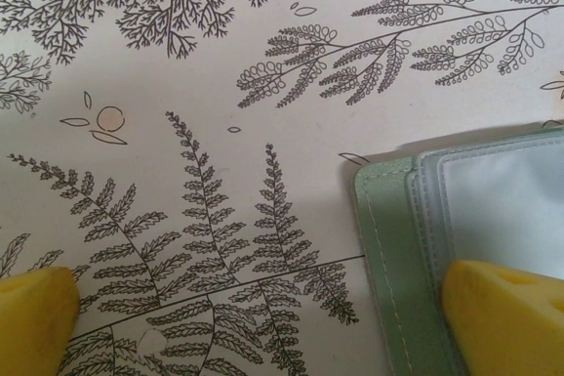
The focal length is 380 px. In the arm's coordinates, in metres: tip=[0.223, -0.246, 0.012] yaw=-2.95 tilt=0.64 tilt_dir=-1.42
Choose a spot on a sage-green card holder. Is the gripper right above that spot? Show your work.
Sage-green card holder: at (480, 200)
Going straight down, the gripper lands at: (262, 279)
Offset right in the image ≈ 0.057 m
Offset up in the image ≈ 0.019 m
Image right, in the arm's axes = (cos(yaw), sin(yaw)) = (cos(-2.95), sin(-2.95)) = (-0.982, -0.190)
Image up, in the arm's axes = (-sin(yaw), cos(yaw)) = (0.190, -0.982)
Move = offset right · image right + offset up · image up = 0.057 · (-0.982, -0.190) + 0.019 · (0.190, -0.982) = (-0.052, -0.029) m
Target = tip + move = (0.223, -0.246) + (-0.052, -0.029) = (0.171, -0.275) m
Distance to move = √((-0.052)² + (-0.029)²) = 0.060 m
Lined up (within 0.02 m)? 0.060 ≥ 0.02, so no
